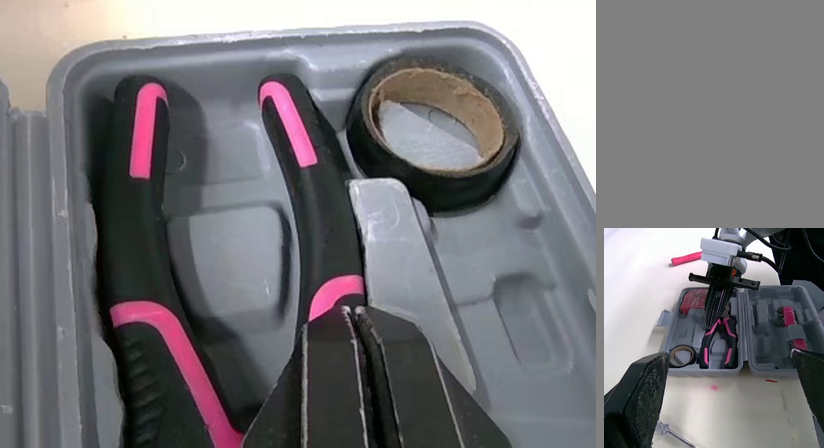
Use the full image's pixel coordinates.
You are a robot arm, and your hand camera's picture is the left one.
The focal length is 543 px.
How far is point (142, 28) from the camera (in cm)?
14.8
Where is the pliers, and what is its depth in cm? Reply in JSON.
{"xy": [156, 365], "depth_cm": 9.4}
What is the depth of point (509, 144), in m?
0.13
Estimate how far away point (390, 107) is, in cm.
13.5
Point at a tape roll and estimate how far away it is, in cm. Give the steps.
Pixel: (434, 128)
Edges: (357, 92), (505, 172)
Apparent size = √((505 − 357)² + (172 − 92)²) = 168 px
Actual size ≈ 4.0 cm
Depth = focal length × actual size ÷ apparent size = 543 × 4.0 ÷ 168 = 12.9 cm
